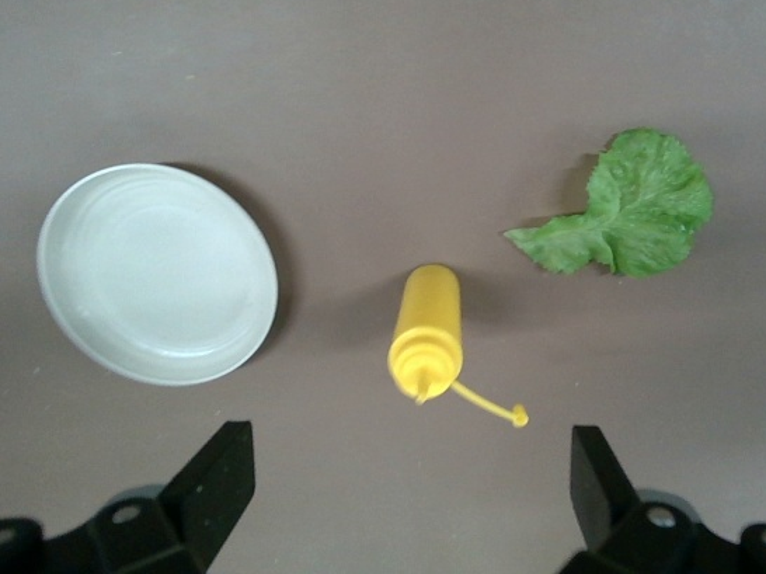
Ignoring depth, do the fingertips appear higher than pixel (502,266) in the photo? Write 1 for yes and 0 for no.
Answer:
0.
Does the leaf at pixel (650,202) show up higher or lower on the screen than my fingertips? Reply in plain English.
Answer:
In the image, the leaf at pixel (650,202) appears higher than the fingertips.
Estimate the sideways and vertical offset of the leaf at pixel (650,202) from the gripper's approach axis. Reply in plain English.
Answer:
Shift 177 mm right and 57 mm up.
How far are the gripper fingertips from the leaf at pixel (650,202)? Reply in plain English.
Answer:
Approximately 345 mm.
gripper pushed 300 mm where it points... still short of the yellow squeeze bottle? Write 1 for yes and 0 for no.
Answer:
0
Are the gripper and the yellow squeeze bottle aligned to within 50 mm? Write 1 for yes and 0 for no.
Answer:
1
